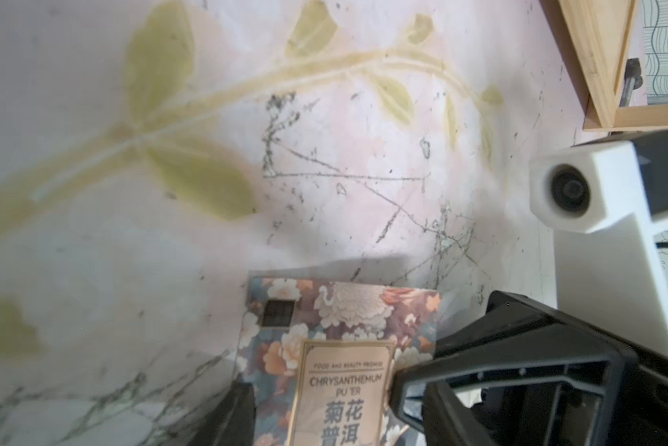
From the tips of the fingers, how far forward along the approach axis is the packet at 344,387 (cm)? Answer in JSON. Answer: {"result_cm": 1.4}
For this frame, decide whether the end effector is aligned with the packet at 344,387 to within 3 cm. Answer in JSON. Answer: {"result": true}
